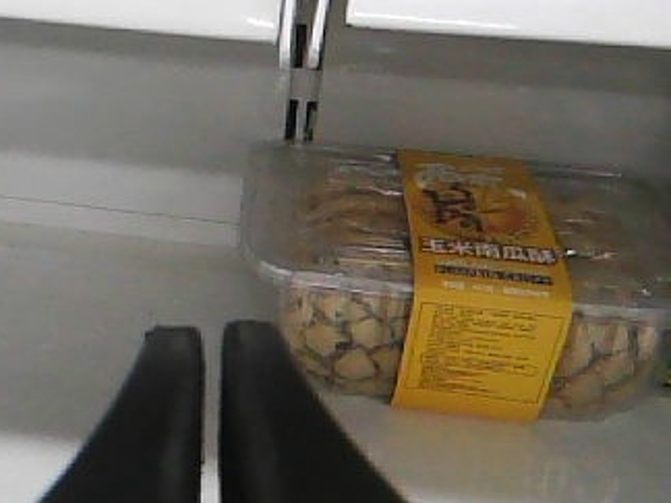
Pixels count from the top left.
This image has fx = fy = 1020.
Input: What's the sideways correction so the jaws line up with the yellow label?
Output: 13.0 cm to the right
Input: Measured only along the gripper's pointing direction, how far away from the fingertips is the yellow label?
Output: around 32.3 cm
